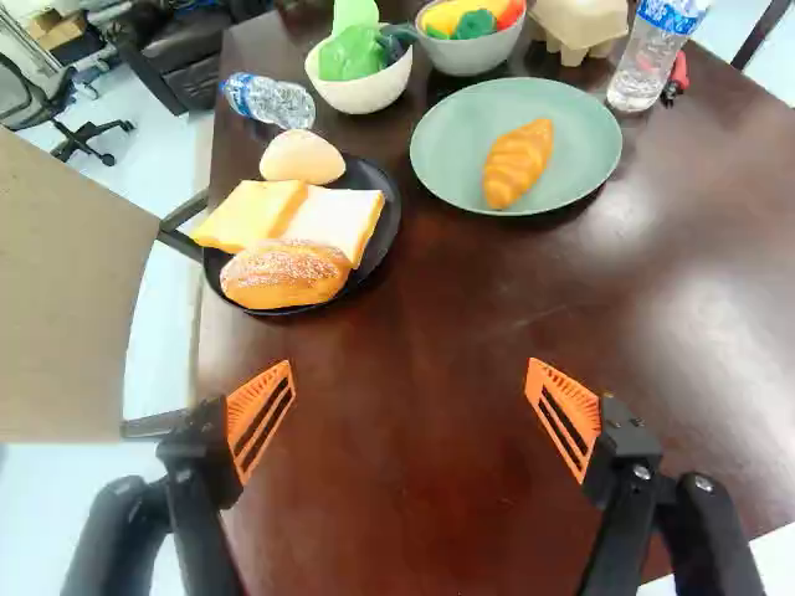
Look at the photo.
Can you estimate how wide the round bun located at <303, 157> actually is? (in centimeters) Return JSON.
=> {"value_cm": 6.7}
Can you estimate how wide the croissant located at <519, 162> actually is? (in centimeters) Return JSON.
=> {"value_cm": 6.5}
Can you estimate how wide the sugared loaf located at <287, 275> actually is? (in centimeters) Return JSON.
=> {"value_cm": 6.4}
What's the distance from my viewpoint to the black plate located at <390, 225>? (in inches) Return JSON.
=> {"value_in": 13.9}
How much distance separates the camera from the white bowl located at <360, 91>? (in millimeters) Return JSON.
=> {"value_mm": 422}
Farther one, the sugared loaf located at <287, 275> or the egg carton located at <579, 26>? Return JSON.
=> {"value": "egg carton"}
